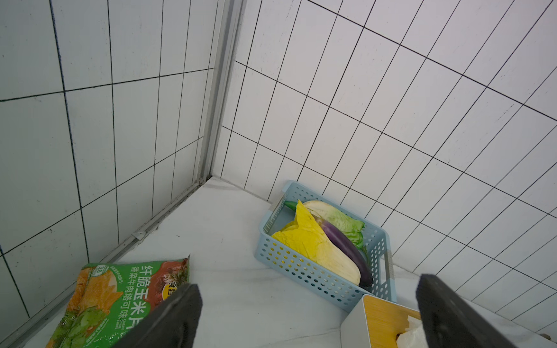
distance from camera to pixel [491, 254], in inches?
Roughly 20.8 in.
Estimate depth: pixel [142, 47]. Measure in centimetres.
I'd say 31.5 cm.
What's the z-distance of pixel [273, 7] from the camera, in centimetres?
43.5 cm from the camera.
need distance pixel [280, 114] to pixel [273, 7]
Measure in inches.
Approximately 8.0 in.
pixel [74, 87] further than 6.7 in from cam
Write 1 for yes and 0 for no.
1
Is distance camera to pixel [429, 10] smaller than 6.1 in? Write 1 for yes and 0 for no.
0
